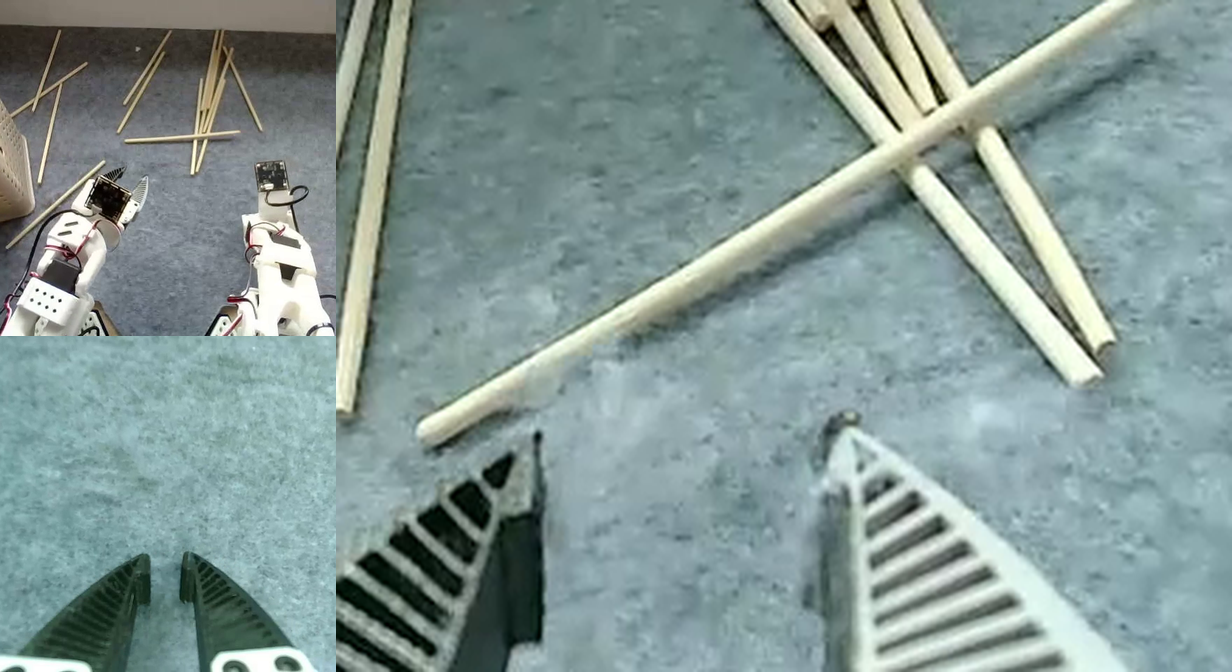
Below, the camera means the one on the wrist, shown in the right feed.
Given the surface at column 1121, row 562 and the surface at column 900, row 46, return the one farther from the camera. Tell me briefly.
=> Probably the surface at column 900, row 46.
Estimate how far the surface at column 511, row 500 lies from the surface at column 1089, row 238 in the physical scene. Tell me briefly.
=> Best guess: 0.189 meters.
How far from the surface at column 1027, row 160 is the surface at column 459, row 187? Tell me briefly.
=> roughly 0.139 meters
Compare the depth of the surface at column 551, row 289 and the surface at column 511, row 500; which is closer to the camera? Tell me briefly.
=> Pretty sure it's the surface at column 511, row 500.
Estimate how far from the lens the surface at column 1027, row 160 is. Tell me briefly.
=> 0.302 meters or so.
How far are the surface at column 551, row 289 and the surface at column 1121, row 562 from each other? Tell me briefly.
=> Approximately 0.136 meters.
